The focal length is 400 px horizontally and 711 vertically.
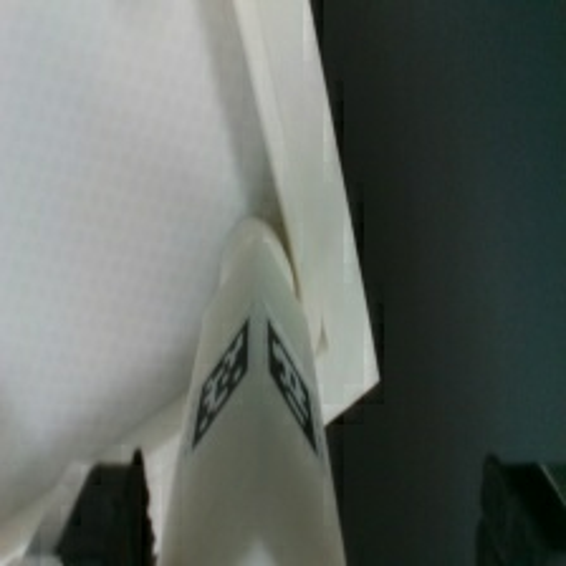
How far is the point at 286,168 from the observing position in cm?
16.9

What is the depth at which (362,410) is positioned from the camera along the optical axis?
222mm

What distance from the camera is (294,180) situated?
6.69 inches

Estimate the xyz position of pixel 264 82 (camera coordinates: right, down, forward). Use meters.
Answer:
(-0.009, -0.045, 0.162)

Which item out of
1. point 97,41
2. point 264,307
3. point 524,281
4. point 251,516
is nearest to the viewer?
point 251,516

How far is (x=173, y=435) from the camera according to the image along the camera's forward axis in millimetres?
184

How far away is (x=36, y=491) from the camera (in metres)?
0.201

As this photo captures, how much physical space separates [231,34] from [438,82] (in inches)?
4.10

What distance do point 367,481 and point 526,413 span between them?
99mm

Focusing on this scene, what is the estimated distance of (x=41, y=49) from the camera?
0.566 ft

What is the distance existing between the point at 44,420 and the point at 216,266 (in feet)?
0.308

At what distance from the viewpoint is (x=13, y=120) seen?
0.574ft

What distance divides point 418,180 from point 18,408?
0.209 metres

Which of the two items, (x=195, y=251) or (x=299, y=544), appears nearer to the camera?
(x=299, y=544)

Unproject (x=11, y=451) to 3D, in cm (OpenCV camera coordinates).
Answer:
(-13.5, 4.8, 19.6)

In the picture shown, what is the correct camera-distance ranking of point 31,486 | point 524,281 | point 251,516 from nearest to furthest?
point 251,516
point 31,486
point 524,281

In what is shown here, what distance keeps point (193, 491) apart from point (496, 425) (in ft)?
0.686

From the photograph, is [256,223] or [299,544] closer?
[299,544]

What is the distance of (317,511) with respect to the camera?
8.8cm

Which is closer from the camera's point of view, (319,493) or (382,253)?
(319,493)

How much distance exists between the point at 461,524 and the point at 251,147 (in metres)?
0.179

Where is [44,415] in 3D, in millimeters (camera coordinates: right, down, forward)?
(-119, 38, 196)

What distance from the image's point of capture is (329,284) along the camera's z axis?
0.179 meters
